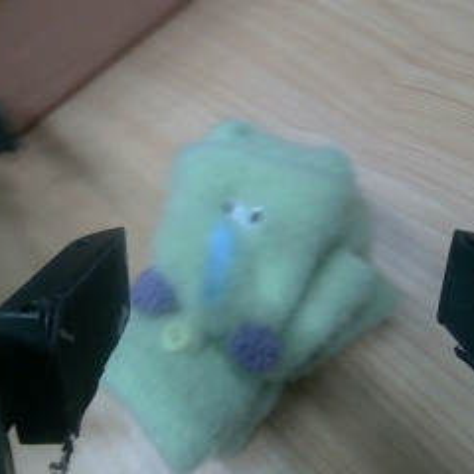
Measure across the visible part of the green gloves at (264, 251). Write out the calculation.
Physical size ≈ 10.7 cm
Edges: (109, 385), (354, 174)
Apparent size = √((354 − 109)² + (385 − 174)²) = 323 px
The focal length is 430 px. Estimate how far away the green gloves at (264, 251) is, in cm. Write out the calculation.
Distance from the camera = focal length × physical size ÷ apparent size = 430 × 10.7 ÷ 323 = 14.2 cm
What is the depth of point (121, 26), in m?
0.256
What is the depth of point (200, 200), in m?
0.149
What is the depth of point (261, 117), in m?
0.223
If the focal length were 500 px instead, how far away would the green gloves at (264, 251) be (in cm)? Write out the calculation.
Distance from the camera = focal length × physical size ÷ apparent size = 500 × 10.7 ÷ 323 = 16.6 cm
